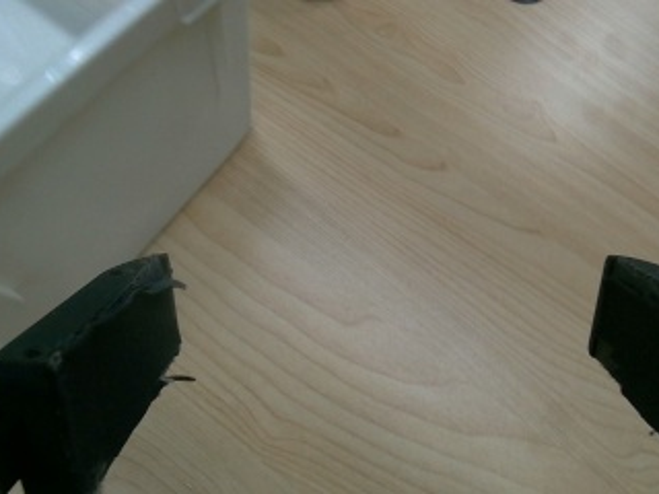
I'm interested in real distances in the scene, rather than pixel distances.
Report the point-to-point distance between point (513, 233) and point (468, 147). No need to be exact. 0.06 metres
Report the point-to-point distance between point (244, 276) and point (190, 387). No need to be exact. 0.06 metres
Report the point-to-point distance between point (75, 202) and point (153, 445). No need to be exact. 0.12 metres
Point (468, 147) vs point (75, 202): is the first one farther from the camera? Return a boolean. True
